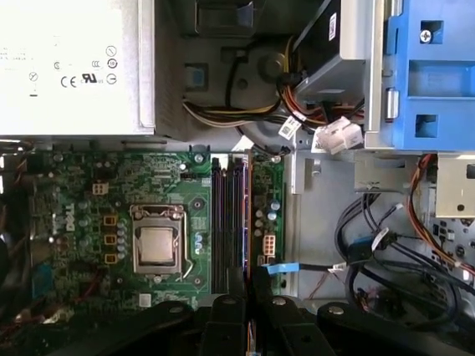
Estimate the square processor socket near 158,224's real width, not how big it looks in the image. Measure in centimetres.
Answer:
5.0 centimetres
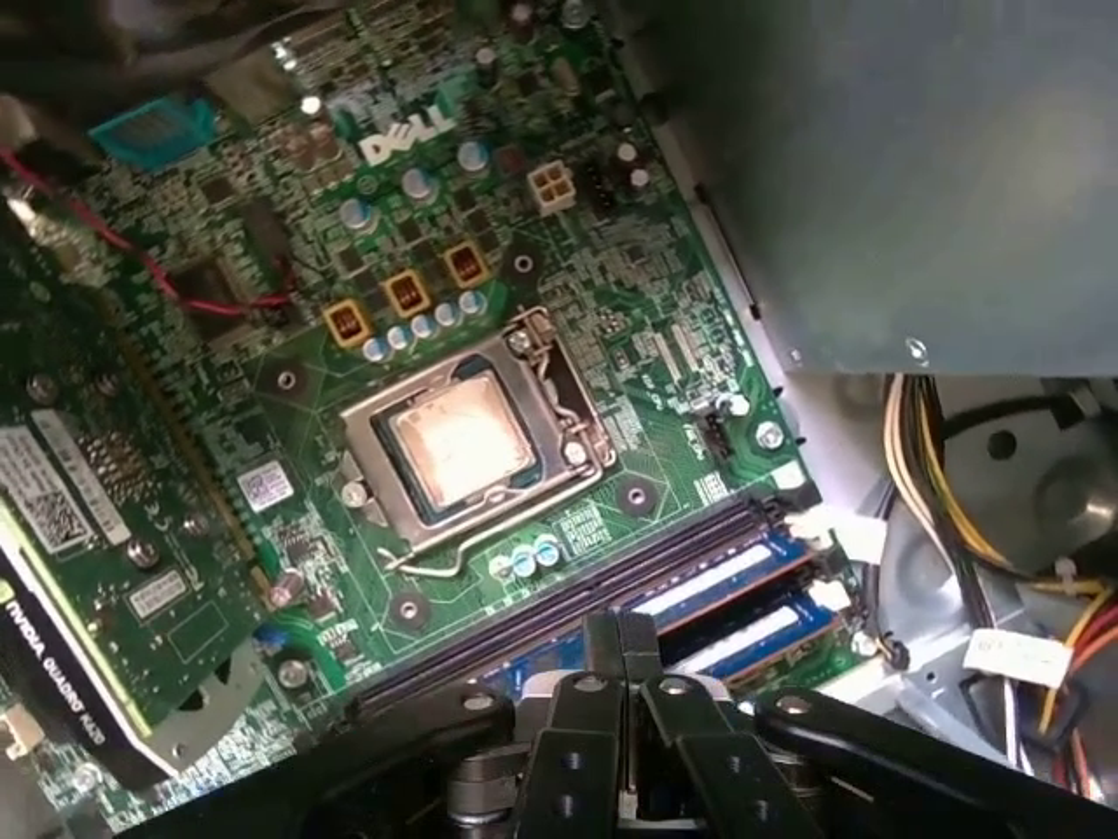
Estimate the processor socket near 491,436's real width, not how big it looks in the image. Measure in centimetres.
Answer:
6.8 centimetres
